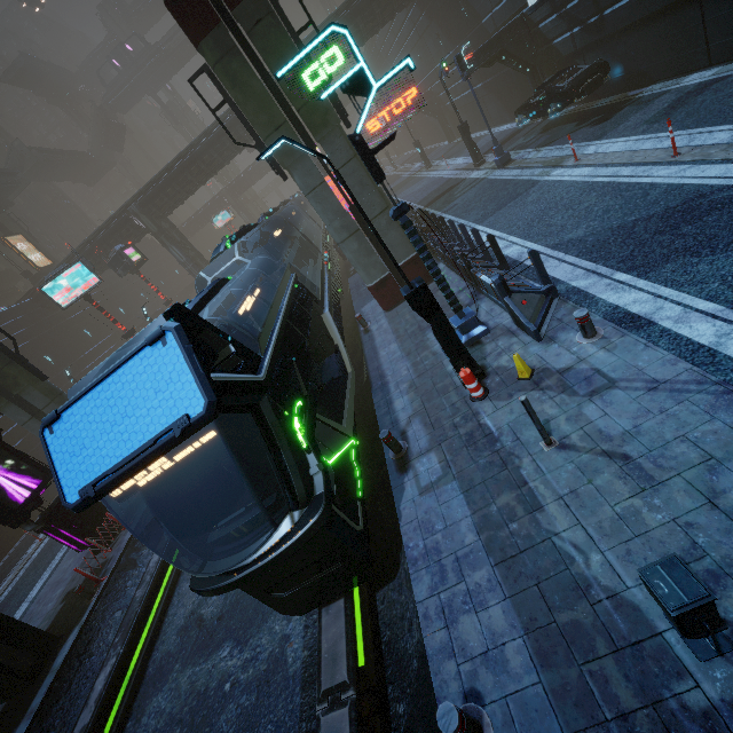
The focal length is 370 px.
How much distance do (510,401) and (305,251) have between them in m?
13.2

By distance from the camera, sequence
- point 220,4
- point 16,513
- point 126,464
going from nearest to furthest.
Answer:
point 126,464, point 220,4, point 16,513

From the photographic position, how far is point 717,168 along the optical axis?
26.8 feet

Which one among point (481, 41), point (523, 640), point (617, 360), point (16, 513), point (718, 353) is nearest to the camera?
point (523, 640)

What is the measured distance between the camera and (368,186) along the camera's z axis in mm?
11508

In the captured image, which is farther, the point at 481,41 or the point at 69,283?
the point at 481,41

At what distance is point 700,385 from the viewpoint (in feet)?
16.3

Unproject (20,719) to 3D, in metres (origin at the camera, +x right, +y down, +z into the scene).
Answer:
(-8.12, 8.28, 8.59)

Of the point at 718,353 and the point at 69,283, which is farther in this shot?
the point at 69,283

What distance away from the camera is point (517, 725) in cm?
362

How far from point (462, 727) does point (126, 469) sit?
4.48m

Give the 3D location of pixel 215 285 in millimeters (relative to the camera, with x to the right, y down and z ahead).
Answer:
(-3464, -1857, 8430)

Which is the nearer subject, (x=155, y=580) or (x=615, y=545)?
(x=615, y=545)

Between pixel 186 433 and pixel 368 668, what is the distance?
185 inches

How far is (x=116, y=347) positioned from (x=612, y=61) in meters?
43.1

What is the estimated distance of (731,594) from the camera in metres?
3.41

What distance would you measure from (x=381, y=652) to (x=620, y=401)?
543cm

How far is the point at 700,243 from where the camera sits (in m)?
6.84

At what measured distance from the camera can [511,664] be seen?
3.98 m

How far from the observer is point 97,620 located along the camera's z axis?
10.4 meters

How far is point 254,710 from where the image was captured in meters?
6.53

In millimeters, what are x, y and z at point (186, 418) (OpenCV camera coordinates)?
(-2065, 597, 4195)

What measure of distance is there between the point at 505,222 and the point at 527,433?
31.9 ft
